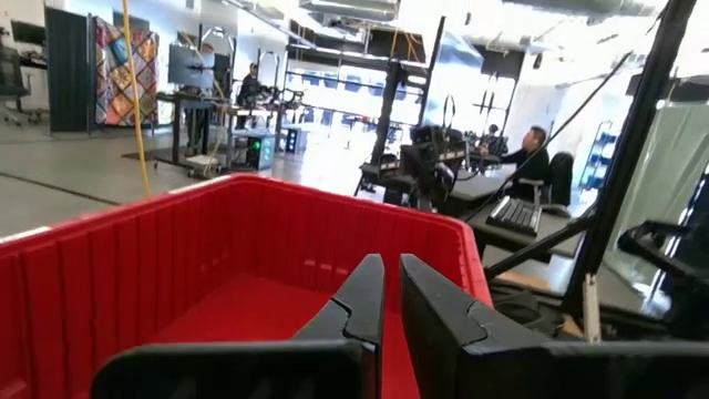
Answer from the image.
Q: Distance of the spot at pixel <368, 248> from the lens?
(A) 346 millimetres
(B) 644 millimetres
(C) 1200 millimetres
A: B
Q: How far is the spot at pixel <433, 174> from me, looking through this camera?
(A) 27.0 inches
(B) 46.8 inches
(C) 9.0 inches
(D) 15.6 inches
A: A
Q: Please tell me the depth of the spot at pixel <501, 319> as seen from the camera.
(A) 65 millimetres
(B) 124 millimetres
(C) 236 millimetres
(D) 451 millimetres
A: A
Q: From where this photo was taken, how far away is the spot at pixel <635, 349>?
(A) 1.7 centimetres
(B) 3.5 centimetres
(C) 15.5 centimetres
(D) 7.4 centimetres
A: B
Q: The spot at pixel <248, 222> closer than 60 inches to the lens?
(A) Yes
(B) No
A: A
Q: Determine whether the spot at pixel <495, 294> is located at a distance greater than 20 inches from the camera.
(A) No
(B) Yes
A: B
